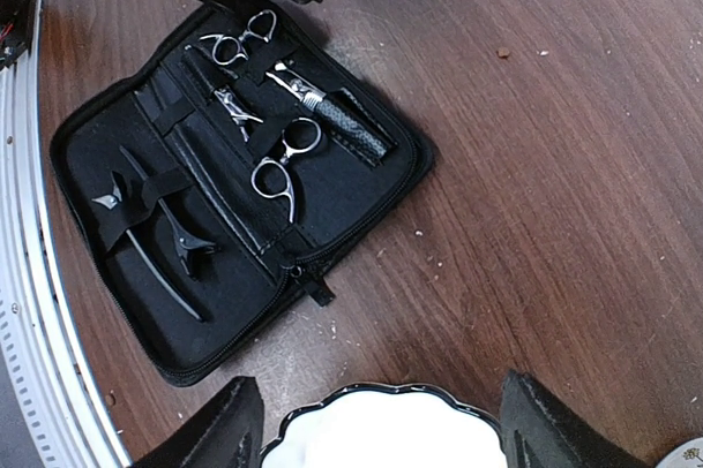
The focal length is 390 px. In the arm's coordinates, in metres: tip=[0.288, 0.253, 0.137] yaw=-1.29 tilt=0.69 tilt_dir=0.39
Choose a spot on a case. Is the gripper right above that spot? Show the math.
Case: at (157, 150)
Going straight down, the gripper lands at: (401, 341)
Gap right in the image ≈ -0.165 m
Gap up in the image ≈ 0.123 m
Image right, in the arm's axes = (cos(yaw), sin(yaw)) = (cos(-1.29), sin(-1.29)) = (0.277, -0.961)
Image up, in the arm's axes = (-sin(yaw), cos(yaw)) = (0.961, 0.277)
Move = gap right × image right + gap up × image up = -0.165 × (0.277, -0.961) + 0.123 × (0.961, 0.277) = (0.072, 0.193) m
New position = tip + move = (0.288, 0.253) + (0.072, 0.193) = (0.360, 0.446) m
Length of the move = √(0.072² + 0.193²) = 0.206 m
Lined up (within 0.02 m)? 0.206 ≥ 0.02, so no
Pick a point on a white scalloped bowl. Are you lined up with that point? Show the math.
White scalloped bowl: at (371, 424)
Going straight down, the gripper lands at: (401, 341)
Gap right in the image ≈ -0.015 m
Gap up in the image ≈ -0.040 m
Image right, in the arm's axes = (cos(yaw), sin(yaw)) = (cos(-1.29), sin(-1.29)) = (0.277, -0.961)
Image up, in the arm's axes = (-sin(yaw), cos(yaw)) = (0.961, 0.277)
Move = gap right × image right + gap up × image up = -0.015 × (0.277, -0.961) + (-0.040) × (0.961, 0.277) = (-0.043, 0.003) m
New position = tip + move = (0.288, 0.253) + (-0.043, 0.003) = (0.245, 0.256) m
Length of the move = √((-0.043)² + 0.003²) = 0.043 m
Lined up (within 0.02 m)? 0.043 ≥ 0.02, so no
